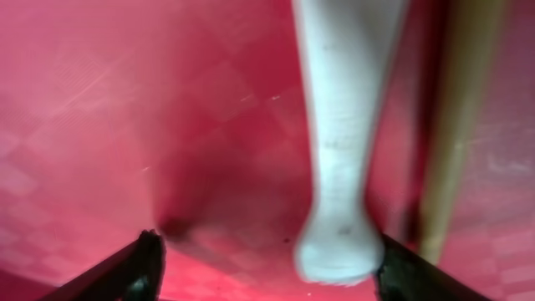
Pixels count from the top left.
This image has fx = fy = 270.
In photo terms, if a rope tied to the thin wooden chopsticks seen at 456,125 is pulled rightwards, does the thin wooden chopsticks seen at 456,125 move away from the centre or toward the centre?
away from the centre

To drag the thin wooden chopsticks seen at 456,125 away from the white plastic fork seen at 342,159, should I pull it leftward in the picture?
no

